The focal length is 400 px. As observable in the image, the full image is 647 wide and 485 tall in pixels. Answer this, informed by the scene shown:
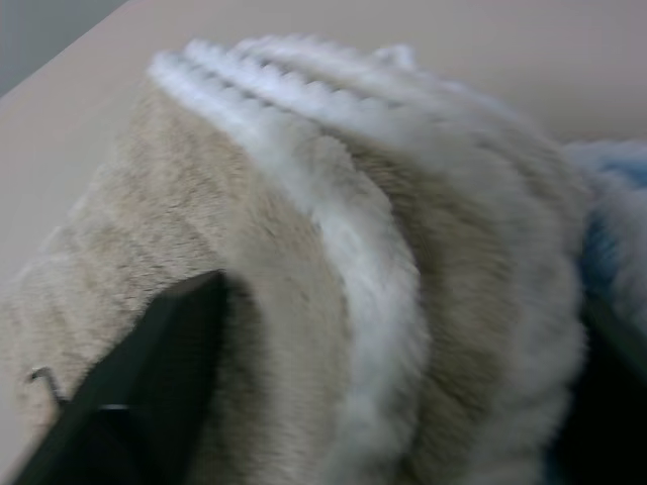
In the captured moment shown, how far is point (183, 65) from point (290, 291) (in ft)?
0.259

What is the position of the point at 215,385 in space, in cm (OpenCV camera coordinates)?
(-2.2, 3.1, 8.6)

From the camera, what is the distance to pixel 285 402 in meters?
0.077

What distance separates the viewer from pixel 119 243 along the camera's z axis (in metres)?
0.114

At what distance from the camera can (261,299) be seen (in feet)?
0.275

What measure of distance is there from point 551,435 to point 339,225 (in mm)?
48

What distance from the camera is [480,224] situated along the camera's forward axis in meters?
0.062

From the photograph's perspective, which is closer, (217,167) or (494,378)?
(494,378)

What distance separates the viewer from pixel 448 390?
6.1 centimetres

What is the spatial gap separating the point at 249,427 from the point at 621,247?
8.2cm

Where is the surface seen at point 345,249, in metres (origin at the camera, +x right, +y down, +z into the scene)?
(0.004, 0.001, 0.063)

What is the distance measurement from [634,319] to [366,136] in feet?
0.193

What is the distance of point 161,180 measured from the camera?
0.112m

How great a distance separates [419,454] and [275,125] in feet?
0.213

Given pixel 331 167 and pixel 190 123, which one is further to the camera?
pixel 190 123

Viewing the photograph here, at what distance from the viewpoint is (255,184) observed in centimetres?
8.4

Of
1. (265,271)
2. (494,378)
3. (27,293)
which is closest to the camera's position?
(494,378)

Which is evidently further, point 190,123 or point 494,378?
point 190,123

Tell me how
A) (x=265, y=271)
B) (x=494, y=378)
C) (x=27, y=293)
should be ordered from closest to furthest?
(x=494, y=378)
(x=265, y=271)
(x=27, y=293)

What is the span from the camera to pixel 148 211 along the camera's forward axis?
0.112 m

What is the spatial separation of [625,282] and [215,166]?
0.090 meters

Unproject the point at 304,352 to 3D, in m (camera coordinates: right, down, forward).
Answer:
(-0.003, 0.021, 0.075)

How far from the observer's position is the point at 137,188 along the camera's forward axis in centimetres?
11.7
